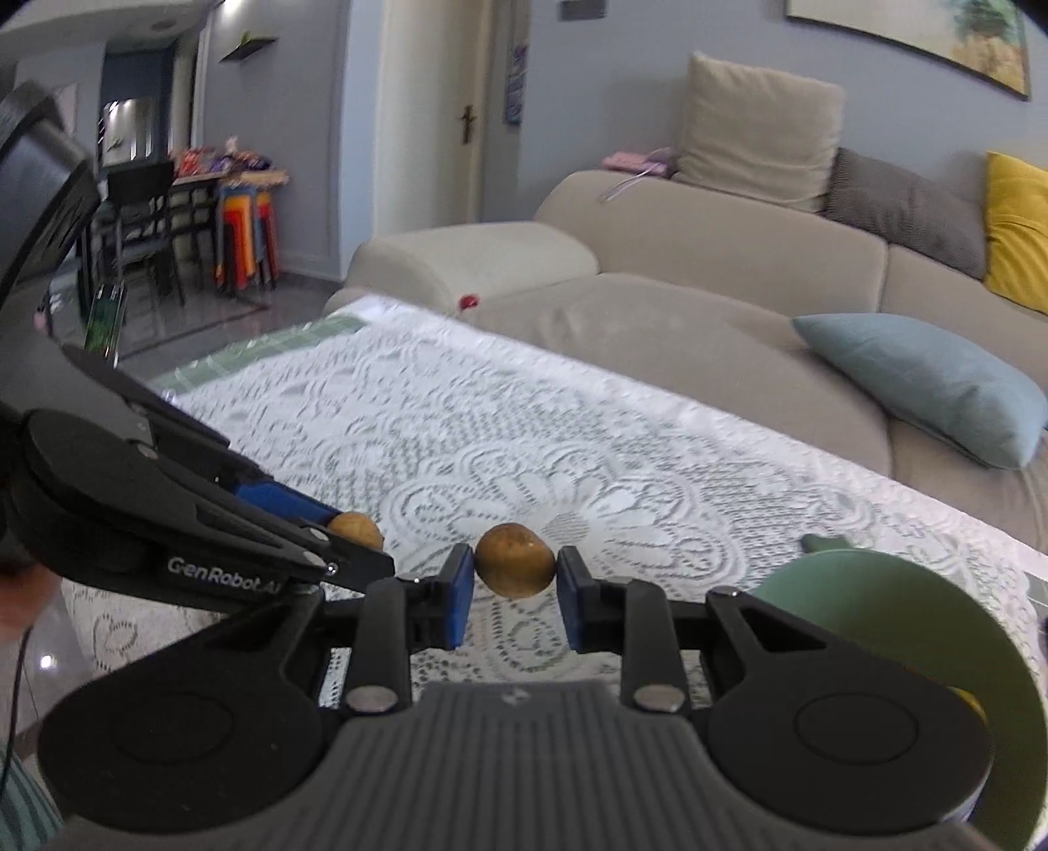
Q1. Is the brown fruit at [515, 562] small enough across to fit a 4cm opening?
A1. Yes

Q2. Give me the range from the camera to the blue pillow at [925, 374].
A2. Roughly 50.5cm

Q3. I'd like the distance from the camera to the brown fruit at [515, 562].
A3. Roughly 13.5cm

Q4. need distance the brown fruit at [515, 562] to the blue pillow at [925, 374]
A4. Roughly 69.4cm

